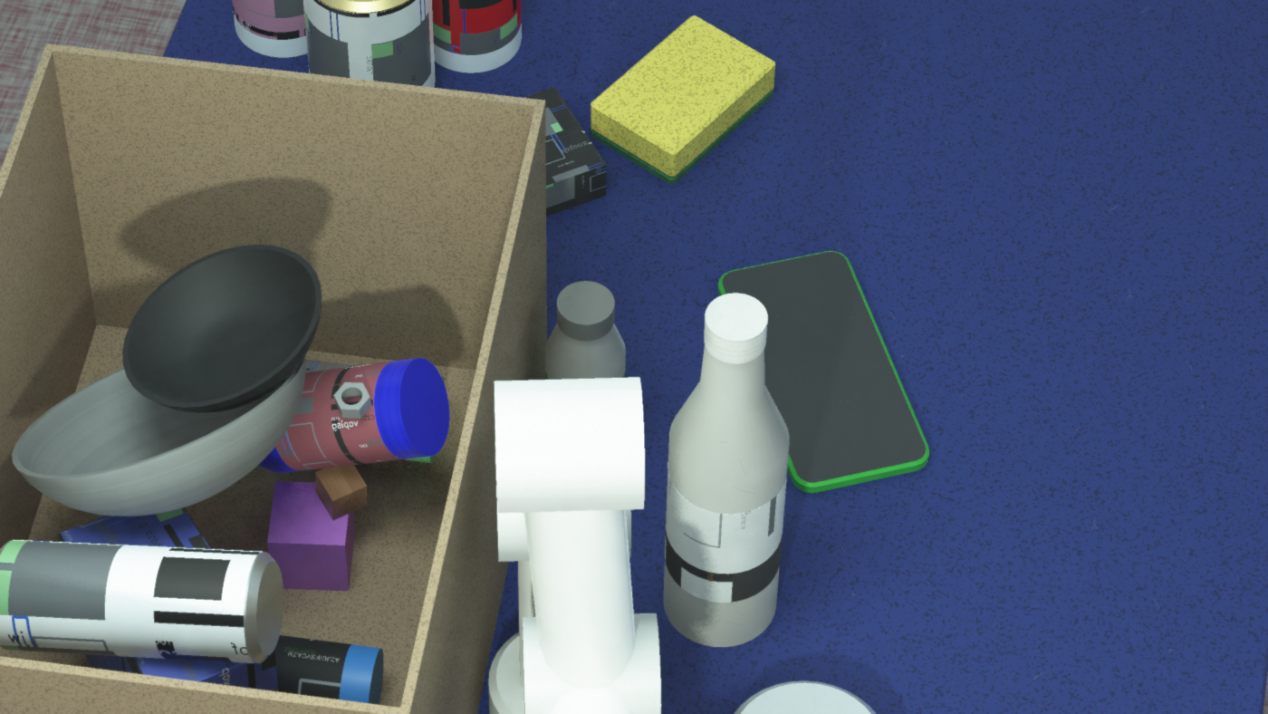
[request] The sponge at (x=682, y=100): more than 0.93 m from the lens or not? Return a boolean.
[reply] true
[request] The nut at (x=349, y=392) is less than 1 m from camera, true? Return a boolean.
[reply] false
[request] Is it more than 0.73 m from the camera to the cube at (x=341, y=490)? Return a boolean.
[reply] true
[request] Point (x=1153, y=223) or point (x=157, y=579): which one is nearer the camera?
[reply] point (x=157, y=579)
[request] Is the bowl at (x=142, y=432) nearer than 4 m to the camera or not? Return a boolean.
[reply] true
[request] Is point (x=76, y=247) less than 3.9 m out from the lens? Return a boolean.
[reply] true
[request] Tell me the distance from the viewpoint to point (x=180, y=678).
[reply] roughly 1.64 m
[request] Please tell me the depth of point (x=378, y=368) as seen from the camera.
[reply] roughly 1.76 m
